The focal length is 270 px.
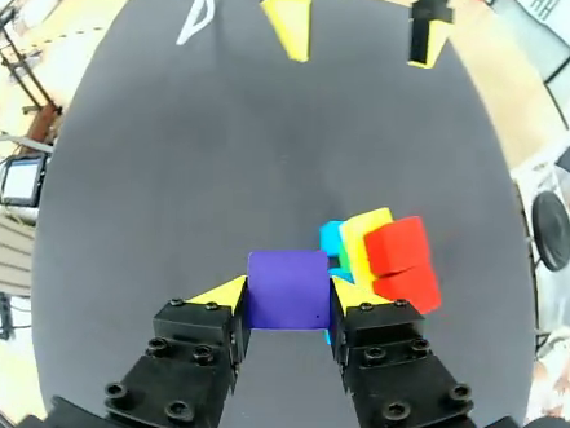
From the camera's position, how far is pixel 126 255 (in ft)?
0.791

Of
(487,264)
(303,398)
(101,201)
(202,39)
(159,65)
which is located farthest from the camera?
(202,39)

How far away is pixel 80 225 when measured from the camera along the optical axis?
24.0 centimetres

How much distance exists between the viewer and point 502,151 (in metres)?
0.345

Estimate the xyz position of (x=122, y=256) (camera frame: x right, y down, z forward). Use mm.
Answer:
(-164, 48, 240)

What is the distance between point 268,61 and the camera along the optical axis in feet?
1.076

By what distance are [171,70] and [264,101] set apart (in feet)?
0.461

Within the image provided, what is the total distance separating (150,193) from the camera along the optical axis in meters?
0.262

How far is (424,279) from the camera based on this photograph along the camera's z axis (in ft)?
0.490

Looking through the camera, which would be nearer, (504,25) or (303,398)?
(303,398)

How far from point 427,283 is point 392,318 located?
0.098 meters

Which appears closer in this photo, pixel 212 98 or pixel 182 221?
pixel 182 221

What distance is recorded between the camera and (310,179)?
288 mm

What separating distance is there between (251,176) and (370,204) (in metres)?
0.131

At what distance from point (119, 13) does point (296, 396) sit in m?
0.637

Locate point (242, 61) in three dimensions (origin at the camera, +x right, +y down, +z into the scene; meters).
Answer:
(-0.060, -0.203, 0.323)

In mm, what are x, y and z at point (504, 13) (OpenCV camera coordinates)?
(3236, -2825, 2163)

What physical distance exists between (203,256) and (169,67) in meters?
0.254

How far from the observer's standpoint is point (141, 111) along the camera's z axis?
11.23 inches

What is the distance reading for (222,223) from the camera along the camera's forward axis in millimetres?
264

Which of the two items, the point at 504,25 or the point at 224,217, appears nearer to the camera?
the point at 224,217

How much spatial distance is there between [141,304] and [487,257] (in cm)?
40.9

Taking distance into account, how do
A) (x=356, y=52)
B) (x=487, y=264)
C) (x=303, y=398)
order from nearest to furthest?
(x=303, y=398)
(x=487, y=264)
(x=356, y=52)
